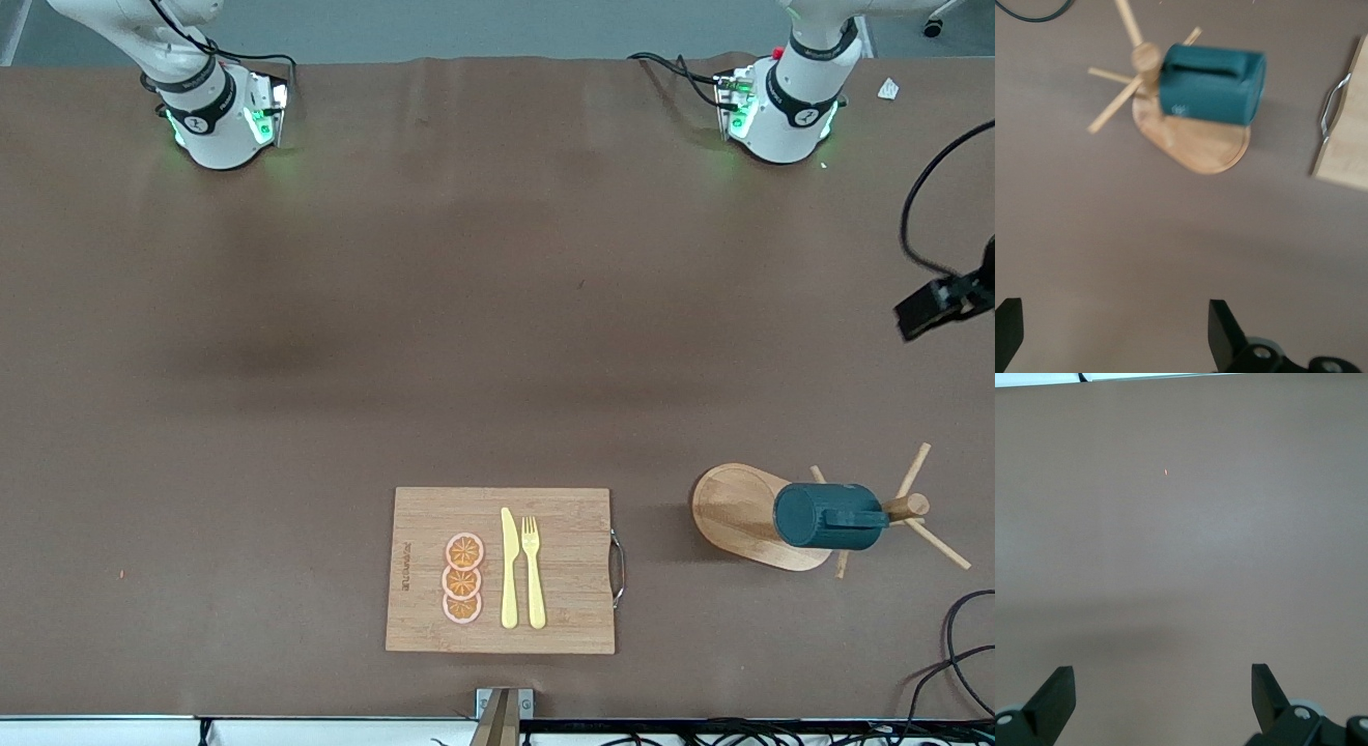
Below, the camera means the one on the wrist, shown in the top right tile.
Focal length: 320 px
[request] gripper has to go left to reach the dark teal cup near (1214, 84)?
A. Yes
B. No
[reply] B. No
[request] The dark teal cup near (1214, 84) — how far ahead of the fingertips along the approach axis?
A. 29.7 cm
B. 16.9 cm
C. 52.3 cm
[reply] B. 16.9 cm
